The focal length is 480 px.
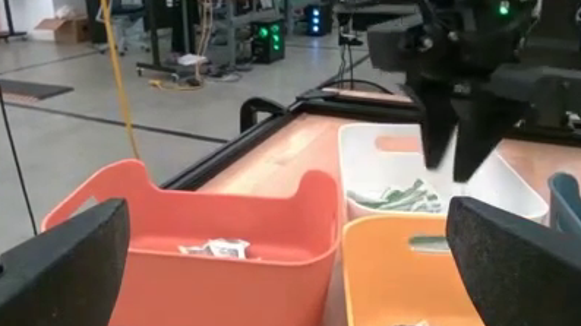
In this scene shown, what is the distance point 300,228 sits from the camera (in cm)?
42.5

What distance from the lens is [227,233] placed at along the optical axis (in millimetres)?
429

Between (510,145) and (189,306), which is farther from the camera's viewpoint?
(510,145)

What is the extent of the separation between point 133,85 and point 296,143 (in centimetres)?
311.6

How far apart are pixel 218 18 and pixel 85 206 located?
3.63 m

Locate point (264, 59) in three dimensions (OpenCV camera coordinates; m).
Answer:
(-0.236, -0.896, 4.028)

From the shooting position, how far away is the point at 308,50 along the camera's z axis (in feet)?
14.55

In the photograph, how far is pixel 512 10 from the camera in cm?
33.6

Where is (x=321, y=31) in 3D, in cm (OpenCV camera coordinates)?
(29.5, -131.7, 470.3)

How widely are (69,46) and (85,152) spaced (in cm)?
267.9

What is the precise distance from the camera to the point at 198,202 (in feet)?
1.40

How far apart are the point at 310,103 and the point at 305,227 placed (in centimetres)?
42.4

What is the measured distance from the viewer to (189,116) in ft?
9.51

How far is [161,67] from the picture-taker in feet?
11.58

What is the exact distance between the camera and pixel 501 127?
0.37 meters

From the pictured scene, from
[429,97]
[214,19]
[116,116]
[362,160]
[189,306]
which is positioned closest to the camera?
[189,306]

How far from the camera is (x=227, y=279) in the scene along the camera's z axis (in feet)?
0.96

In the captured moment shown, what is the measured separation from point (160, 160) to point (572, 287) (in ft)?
7.73

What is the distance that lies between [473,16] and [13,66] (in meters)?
4.47

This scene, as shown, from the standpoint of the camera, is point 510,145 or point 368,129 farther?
point 510,145

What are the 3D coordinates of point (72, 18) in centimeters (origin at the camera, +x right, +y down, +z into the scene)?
(-220.2, -145.9, 448.5)

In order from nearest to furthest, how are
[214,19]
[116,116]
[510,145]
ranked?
[510,145]
[116,116]
[214,19]

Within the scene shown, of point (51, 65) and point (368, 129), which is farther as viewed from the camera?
point (51, 65)
